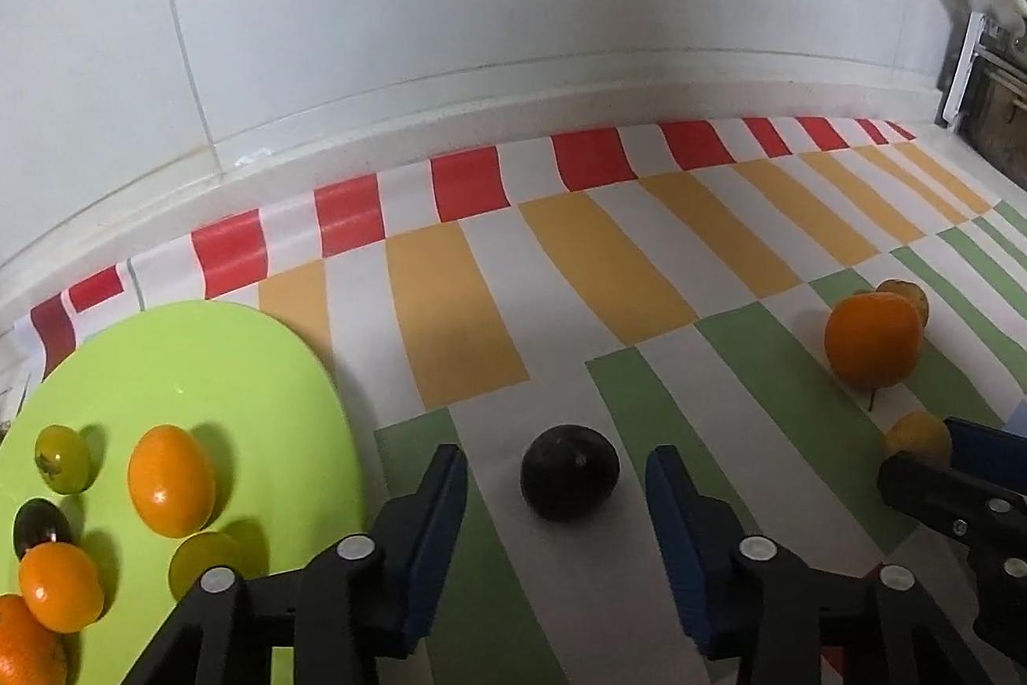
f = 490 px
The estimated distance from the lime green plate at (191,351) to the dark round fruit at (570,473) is one hundred fifty-nine millimetres.
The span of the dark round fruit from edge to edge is twenty-six millimetres.
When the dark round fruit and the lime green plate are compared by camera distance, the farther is the lime green plate.
